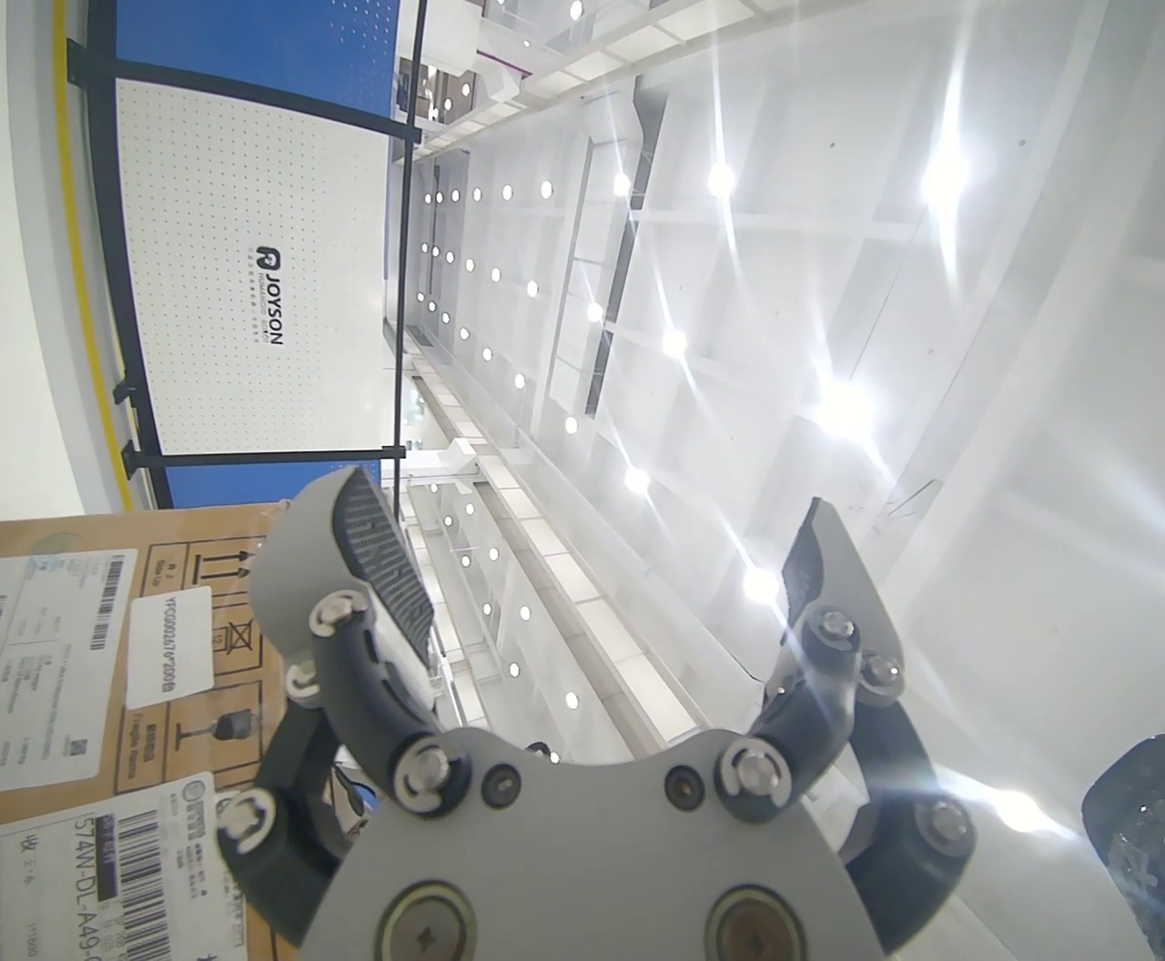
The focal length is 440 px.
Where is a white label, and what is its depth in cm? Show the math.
Position in the image: (171, 649)
Opposite edges: (129, 648), (212, 646)
Apparent size = sqrt((212 - 129)^2 + (648 - 646)^2) = 83 px
Physical size ≈ 3.1 cm
Distance from the camera = focal length * physical size / apparent size = 440 * 3.1 / 83 = 16.4 cm
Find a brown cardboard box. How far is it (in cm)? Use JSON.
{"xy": [184, 549], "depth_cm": 19.7}
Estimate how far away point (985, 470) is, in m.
2.831
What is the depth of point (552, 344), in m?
7.144
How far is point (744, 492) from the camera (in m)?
4.696
